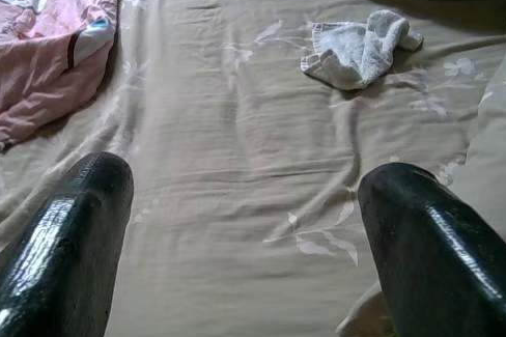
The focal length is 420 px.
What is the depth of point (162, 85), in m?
0.674
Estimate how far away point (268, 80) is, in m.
0.648
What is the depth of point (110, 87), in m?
0.683
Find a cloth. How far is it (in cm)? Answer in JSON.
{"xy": [352, 55], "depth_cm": 62.9}
